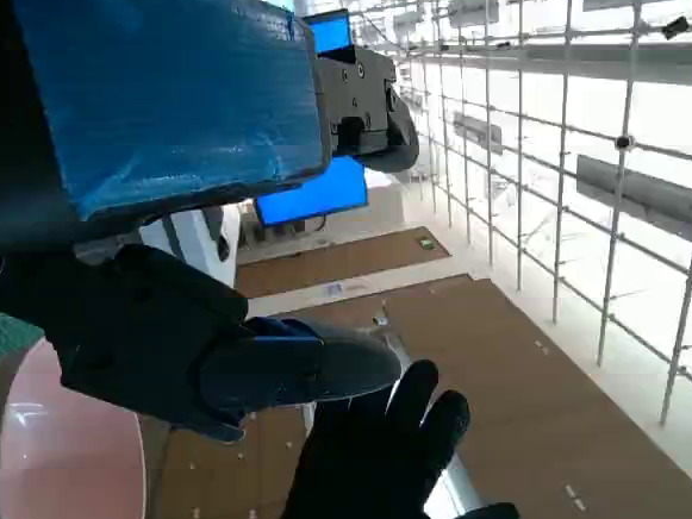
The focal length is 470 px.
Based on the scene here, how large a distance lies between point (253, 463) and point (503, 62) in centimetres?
338.9

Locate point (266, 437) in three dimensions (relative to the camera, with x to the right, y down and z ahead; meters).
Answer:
(-0.436, 0.971, 2.523)

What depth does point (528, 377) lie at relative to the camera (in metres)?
2.841

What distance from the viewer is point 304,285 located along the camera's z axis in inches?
168.98

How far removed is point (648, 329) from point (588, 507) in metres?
1.343

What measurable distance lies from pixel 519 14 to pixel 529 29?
12.0 centimetres

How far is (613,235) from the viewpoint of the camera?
3007 millimetres

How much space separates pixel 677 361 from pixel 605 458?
2.840ft

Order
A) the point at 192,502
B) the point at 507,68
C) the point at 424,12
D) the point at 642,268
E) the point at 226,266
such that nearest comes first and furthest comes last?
1. the point at 226,266
2. the point at 192,502
3. the point at 642,268
4. the point at 507,68
5. the point at 424,12

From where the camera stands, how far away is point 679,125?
8.007 feet

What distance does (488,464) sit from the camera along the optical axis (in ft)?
7.692

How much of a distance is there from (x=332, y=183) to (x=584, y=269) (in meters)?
2.675

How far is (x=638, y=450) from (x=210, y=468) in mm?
2145

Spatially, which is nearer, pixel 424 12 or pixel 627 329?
pixel 627 329

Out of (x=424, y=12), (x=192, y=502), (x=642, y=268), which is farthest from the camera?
(x=424, y=12)

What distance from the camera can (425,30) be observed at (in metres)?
4.779

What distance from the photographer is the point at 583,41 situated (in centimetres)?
287.5

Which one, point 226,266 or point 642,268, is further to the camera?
point 642,268

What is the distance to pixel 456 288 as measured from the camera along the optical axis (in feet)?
12.571

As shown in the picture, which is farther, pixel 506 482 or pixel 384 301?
pixel 384 301

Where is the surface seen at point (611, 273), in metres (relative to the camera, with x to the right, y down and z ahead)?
(1.748, 0.090, 3.108)

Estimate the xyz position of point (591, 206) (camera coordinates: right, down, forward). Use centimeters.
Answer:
(164.8, -35.7, 317.5)

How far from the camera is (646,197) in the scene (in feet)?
8.939
